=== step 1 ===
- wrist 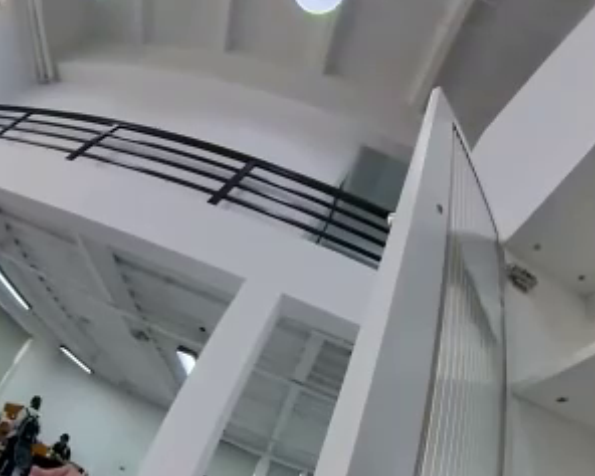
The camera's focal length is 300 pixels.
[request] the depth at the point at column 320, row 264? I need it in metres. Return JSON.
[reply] {"value_m": 1.85}
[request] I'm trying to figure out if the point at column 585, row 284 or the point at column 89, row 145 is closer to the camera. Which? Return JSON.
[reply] {"value": "point at column 585, row 284"}
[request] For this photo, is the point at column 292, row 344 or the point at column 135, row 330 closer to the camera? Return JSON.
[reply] {"value": "point at column 292, row 344"}
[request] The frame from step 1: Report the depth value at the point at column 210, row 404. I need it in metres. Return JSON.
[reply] {"value_m": 1.16}
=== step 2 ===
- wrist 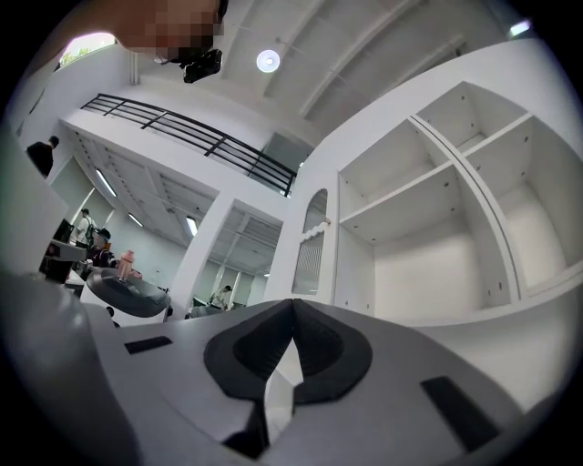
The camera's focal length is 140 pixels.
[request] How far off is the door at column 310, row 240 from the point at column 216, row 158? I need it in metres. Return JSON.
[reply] {"value_m": 2.42}
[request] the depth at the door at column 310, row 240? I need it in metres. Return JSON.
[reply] {"value_m": 0.61}
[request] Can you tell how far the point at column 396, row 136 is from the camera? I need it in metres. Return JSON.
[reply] {"value_m": 0.42}
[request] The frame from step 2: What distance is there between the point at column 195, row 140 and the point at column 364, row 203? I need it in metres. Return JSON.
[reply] {"value_m": 2.92}
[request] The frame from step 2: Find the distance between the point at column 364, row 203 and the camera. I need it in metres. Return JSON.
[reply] {"value_m": 0.69}
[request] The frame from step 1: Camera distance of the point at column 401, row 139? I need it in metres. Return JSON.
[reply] {"value_m": 3.56}
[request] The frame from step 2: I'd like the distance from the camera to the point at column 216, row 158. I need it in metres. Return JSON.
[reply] {"value_m": 2.06}
